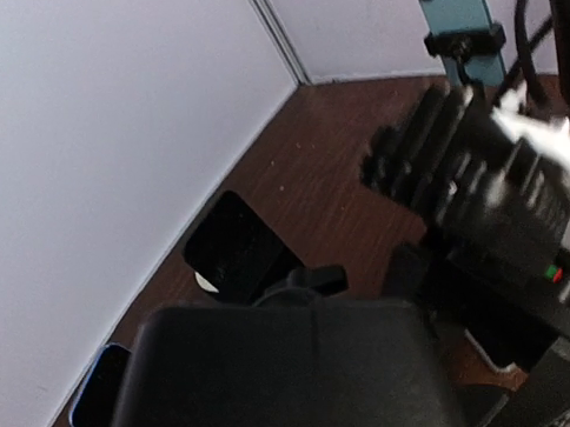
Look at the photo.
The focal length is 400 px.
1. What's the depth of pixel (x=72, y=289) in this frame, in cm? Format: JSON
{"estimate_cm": 59.3}
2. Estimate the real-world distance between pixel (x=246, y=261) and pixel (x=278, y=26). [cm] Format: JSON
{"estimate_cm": 72.4}
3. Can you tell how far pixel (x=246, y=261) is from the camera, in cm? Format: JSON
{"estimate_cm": 33.3}
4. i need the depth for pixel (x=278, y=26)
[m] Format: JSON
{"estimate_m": 0.871}
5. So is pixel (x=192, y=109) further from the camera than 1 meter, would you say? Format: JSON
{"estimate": false}
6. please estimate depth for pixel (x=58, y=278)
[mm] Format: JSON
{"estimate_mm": 574}
